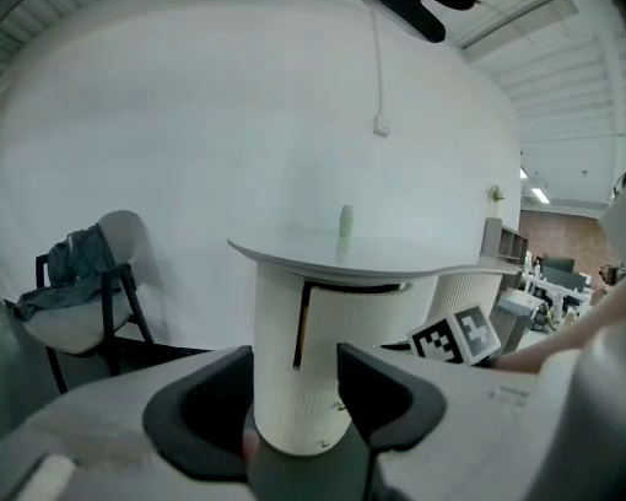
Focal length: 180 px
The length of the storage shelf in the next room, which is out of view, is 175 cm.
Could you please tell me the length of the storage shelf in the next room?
175 cm
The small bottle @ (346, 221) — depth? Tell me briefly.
Somewhere near 29.2 inches.
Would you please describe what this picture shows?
A wide-angle view past a gripper's dark jaws shows a white curved counter with a small pale green object on top, a chair with a dark garment on it to the left, and an office area to the right.
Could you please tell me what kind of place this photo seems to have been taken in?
It appears to be an indoor office or workspace with white walls.
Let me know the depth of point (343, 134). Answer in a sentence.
Point (343, 134) sits about 31.3 inches away.
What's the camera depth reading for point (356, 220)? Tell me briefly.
35.1 inches.
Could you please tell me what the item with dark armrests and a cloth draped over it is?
A chair
